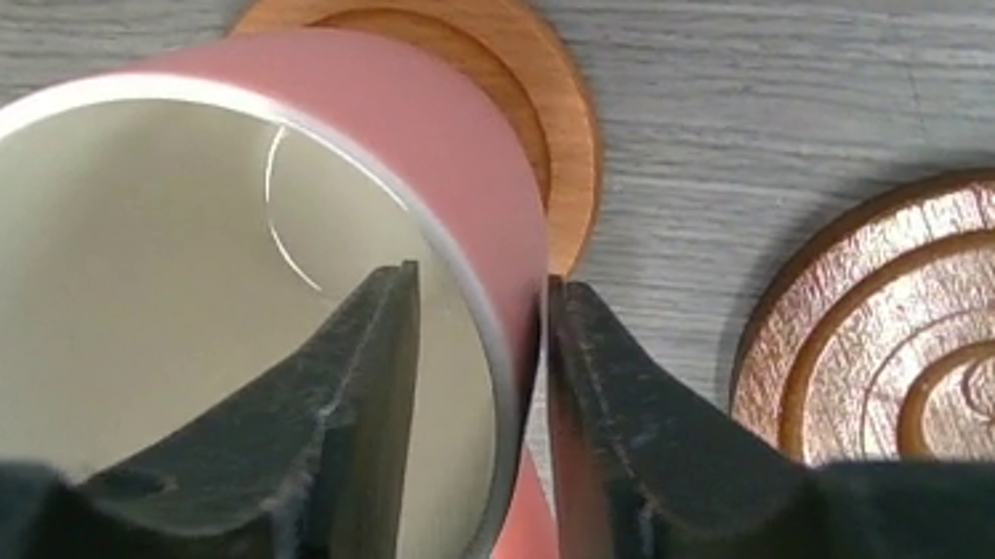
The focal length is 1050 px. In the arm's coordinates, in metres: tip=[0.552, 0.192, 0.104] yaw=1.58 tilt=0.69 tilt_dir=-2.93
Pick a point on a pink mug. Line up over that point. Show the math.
Pink mug: pixel (152, 227)
Going straight down, the gripper lands at: (538, 196)
Error right in the picture ≈ -0.059 m
Error up in the picture ≈ 0.004 m
Picture right, in the arm's axes = (cos(yaw), sin(yaw)) = (cos(1.58), sin(1.58)) = (-0.009, 1.000)
Picture up, in the arm's axes = (-sin(yaw), cos(yaw)) = (-1.000, -0.009)
Move = error right × picture right + error up × picture up = -0.059 × (-0.009, 1.000) + 0.004 × (-1.000, -0.009) = (-0.003, -0.059) m
Goal = tip + move = (0.552, 0.192) + (-0.003, -0.059) = (0.549, 0.133) m
Distance to move = √((-0.003)² + (-0.059)²) = 0.059 m
Lined up before moving (within 0.02 m)? 0.059 ≥ 0.02, so no
